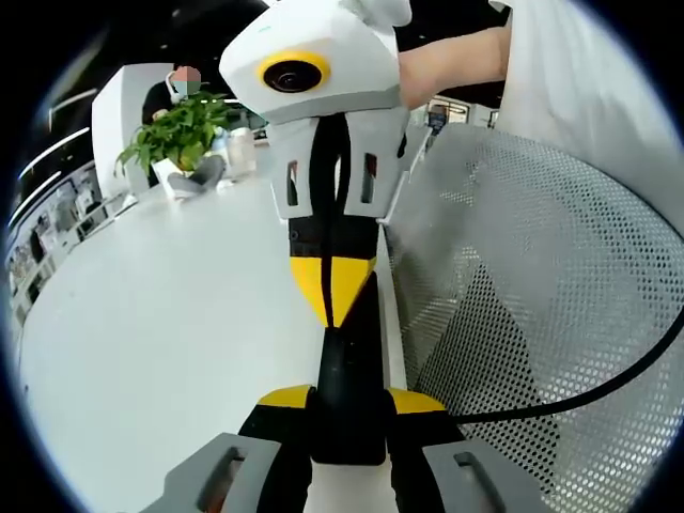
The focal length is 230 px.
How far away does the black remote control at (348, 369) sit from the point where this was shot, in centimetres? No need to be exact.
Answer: 13
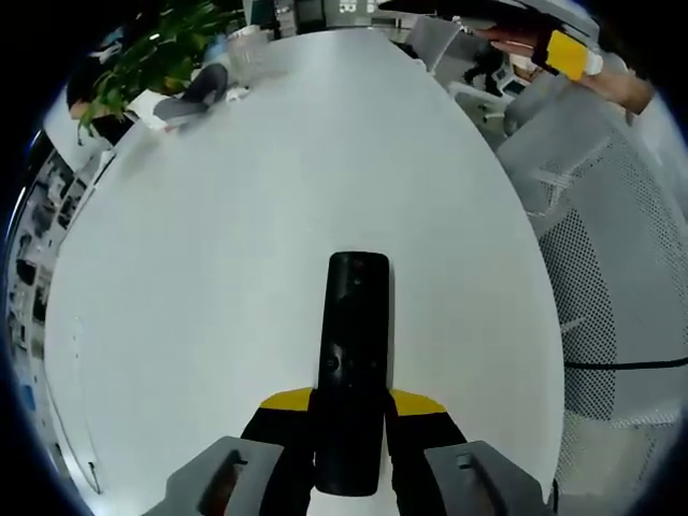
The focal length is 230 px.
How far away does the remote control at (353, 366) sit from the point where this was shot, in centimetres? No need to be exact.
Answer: 11
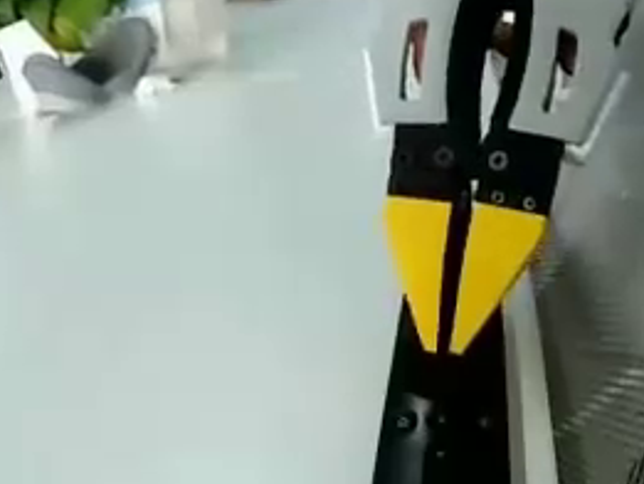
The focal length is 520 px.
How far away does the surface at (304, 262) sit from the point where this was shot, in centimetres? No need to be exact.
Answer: 24
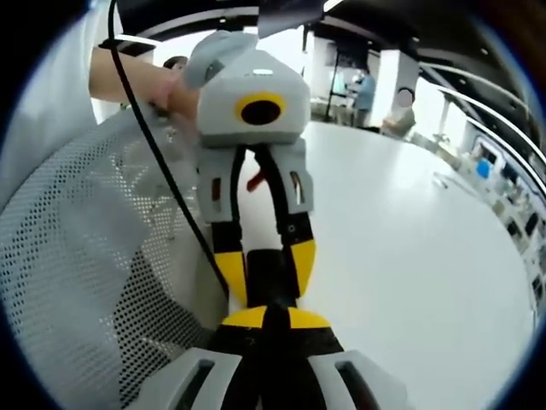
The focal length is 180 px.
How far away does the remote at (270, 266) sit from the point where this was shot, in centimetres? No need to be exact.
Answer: 14
